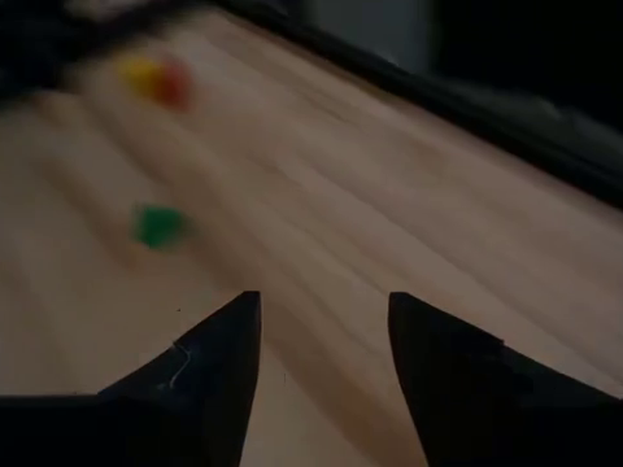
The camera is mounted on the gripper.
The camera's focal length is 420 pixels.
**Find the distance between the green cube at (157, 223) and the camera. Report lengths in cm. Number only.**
36

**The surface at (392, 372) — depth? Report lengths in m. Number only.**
0.28

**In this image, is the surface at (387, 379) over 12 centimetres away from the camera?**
yep

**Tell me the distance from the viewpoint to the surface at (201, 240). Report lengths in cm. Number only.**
35

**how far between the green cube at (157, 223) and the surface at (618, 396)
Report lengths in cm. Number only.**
35

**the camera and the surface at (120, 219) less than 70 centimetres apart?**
yep

